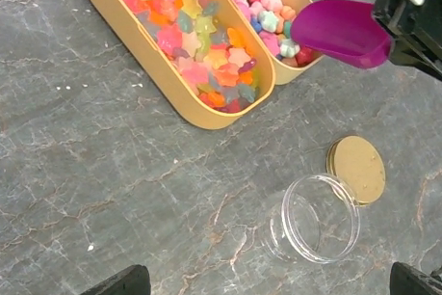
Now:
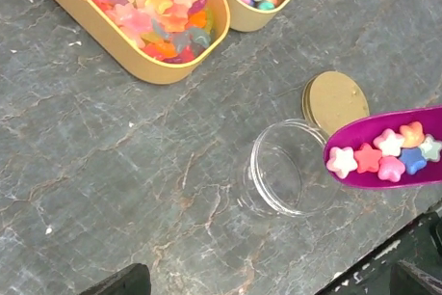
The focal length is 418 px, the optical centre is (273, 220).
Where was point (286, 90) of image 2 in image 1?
[313, 147]
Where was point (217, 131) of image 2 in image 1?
[249, 177]
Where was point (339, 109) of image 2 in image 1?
[359, 170]
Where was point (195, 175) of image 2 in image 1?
[227, 214]
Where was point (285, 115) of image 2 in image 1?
[310, 170]
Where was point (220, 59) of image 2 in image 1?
[258, 113]
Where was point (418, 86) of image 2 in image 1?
[429, 158]
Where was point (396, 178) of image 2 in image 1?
moved
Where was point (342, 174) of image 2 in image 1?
moved
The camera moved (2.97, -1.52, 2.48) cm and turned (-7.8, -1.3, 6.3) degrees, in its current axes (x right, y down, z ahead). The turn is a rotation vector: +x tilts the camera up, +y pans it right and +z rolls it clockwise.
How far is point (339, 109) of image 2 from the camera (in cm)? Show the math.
Match in image 1: (359, 170)
Lens distortion: small
Corrected for the turn = (359, 170) rotated by (7.8, 1.3, -6.3) degrees = (362, 101)
Disparity in x = 362 - 339 = 23 px
Pixels from centre = 362 - 273 = 89 px
Depth = (focal length * move right - pixels from centre * move ahead) / disparity = (418 * 2.97 - 89 * 2.48) / 23 = (1241.46 - 220.72) / 23 = 1020.74 / 23 = 44.4 cm
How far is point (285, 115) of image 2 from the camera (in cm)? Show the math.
Match in image 1: (310, 170)
Lens distortion: small
Corrected for the turn = (310, 170) rotated by (7.8, 1.3, -6.3) degrees = (312, 106)
Disparity in x = 312 - 285 = 27 px
Pixels from centre = 312 - 273 = 39 px
Depth = (focal length * move right - pixels from centre * move ahead) / disparity = (418 * 2.97 - 39 * 2.48) / 27 = (1241.46 - 96.72) / 27 = 1144.74 / 27 = 42.4 cm
